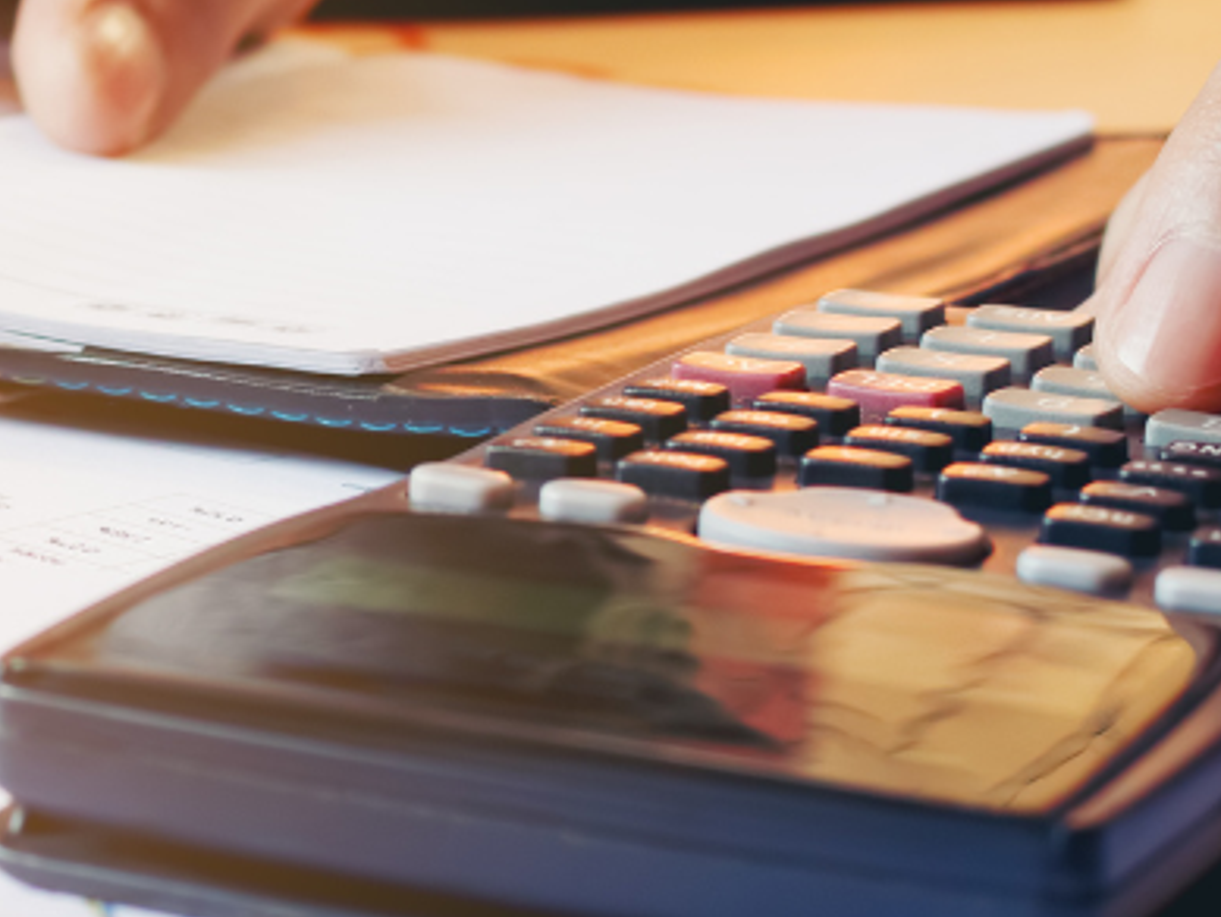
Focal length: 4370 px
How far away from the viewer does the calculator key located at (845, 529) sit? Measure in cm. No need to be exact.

Looks like 33 centimeters.

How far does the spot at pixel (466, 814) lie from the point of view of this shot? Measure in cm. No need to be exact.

Looks like 29 centimeters.

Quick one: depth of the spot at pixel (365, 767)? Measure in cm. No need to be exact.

I'd estimate 29 centimeters.

